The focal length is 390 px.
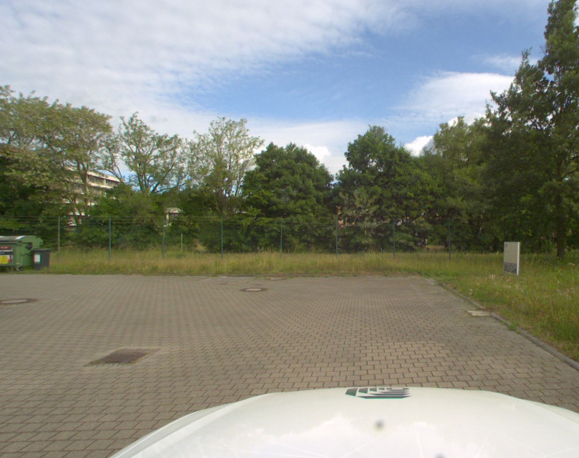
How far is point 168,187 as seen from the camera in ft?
120

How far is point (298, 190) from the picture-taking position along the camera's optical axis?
33.8m

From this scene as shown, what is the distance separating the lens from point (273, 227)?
32.0 meters

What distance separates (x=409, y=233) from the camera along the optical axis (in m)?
34.3

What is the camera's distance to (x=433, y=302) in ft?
27.3

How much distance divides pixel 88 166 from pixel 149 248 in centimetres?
837

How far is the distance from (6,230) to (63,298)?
28.1 meters

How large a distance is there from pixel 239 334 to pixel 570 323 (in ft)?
17.3

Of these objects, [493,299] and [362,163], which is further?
[362,163]

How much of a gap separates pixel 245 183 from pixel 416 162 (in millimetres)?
15533

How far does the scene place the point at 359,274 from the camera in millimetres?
14600

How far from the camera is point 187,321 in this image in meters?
8.29

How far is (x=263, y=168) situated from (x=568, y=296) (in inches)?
1209

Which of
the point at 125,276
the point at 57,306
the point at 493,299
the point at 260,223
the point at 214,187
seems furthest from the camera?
the point at 214,187

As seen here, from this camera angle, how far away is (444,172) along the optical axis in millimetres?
33018

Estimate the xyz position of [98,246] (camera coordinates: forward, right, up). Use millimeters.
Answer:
(36220, -15159, -1466)

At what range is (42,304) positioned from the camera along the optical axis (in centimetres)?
1023

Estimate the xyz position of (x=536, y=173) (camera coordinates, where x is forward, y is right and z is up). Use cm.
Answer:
(1476, 1044, 237)

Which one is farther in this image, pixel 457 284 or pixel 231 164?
pixel 231 164

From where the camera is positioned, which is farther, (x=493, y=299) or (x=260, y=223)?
(x=260, y=223)

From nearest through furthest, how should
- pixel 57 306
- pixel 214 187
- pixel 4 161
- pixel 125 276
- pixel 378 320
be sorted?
pixel 378 320
pixel 57 306
pixel 125 276
pixel 214 187
pixel 4 161

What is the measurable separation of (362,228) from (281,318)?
24500 millimetres

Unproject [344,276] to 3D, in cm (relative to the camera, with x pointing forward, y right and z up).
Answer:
(1463, 216, -178)
